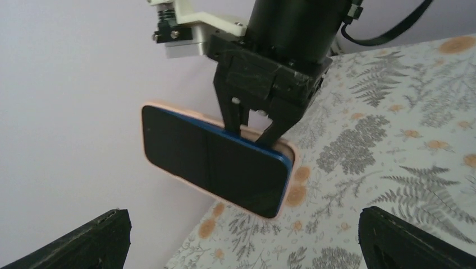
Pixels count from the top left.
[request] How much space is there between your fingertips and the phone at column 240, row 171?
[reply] 10.5 cm.
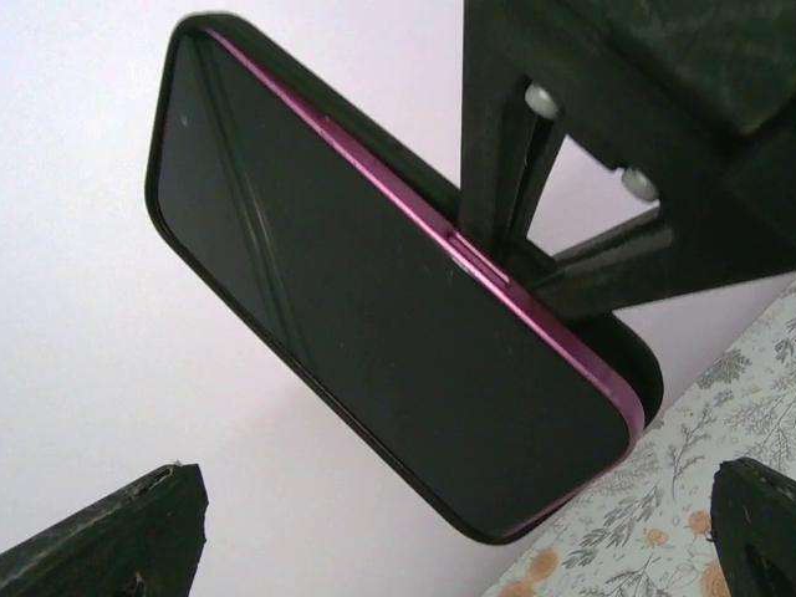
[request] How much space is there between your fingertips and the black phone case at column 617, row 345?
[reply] 4.7 cm.
